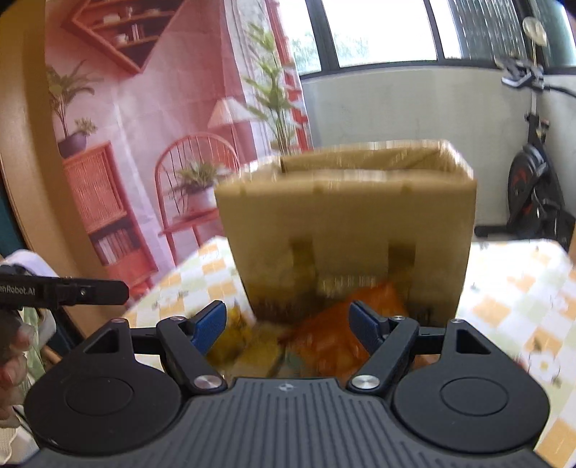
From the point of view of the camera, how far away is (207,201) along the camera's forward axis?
1.135 m

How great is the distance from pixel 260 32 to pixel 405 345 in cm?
148.6

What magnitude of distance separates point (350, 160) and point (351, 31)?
1540 mm

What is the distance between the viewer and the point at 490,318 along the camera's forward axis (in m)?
0.290

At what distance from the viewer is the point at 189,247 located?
3.691 ft

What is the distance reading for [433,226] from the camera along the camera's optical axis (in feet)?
0.737

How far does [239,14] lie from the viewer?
973mm

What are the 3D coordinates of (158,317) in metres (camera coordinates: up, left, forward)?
(-0.150, 0.241, 0.458)

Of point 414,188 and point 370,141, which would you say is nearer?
point 414,188

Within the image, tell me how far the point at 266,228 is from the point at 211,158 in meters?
0.914

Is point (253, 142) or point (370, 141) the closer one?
point (253, 142)

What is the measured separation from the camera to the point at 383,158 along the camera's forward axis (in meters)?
0.386

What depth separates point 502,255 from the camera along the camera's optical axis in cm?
40.1

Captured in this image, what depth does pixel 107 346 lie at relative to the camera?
2.83 inches

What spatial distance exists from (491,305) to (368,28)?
1.732m

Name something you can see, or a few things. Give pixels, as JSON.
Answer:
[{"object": "exercise bike", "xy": [536, 202]}]

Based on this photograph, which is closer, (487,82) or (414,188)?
(414,188)

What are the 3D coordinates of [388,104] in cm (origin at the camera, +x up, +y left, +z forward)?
(78.7, -60.8, 135.6)
